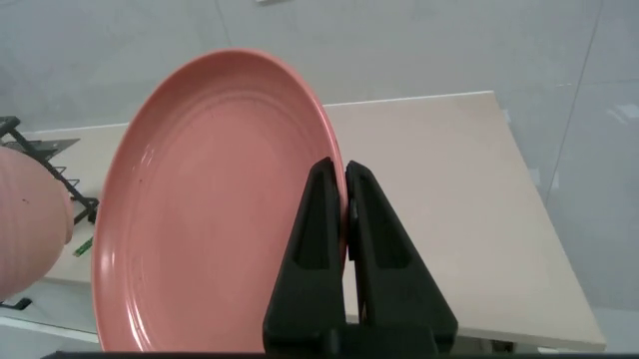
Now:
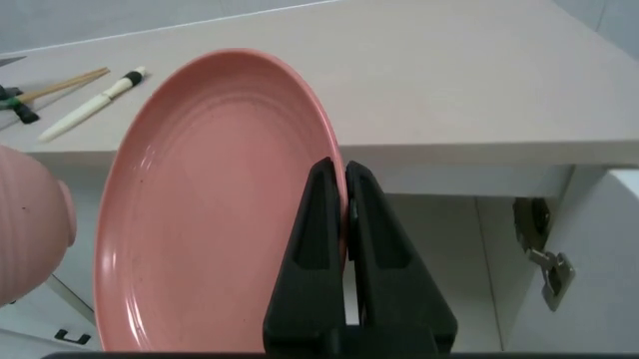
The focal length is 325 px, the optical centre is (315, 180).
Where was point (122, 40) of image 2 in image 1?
hidden
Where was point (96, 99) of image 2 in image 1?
hidden
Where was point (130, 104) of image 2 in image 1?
hidden
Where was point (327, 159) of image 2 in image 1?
on the gripper
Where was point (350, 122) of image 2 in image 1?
hidden
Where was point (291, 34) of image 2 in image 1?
hidden
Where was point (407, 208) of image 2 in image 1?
hidden
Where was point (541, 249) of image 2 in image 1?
out of view
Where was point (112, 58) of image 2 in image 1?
hidden
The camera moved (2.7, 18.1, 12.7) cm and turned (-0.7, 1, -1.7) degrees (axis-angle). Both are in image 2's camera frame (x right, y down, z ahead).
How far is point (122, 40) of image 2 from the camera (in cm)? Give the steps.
In image 1: hidden, so can't triangulate
Estimated depth ≈ 83.8 cm
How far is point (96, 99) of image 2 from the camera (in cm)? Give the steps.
In image 1: hidden, so can't triangulate
Estimated depth ≈ 40.8 cm
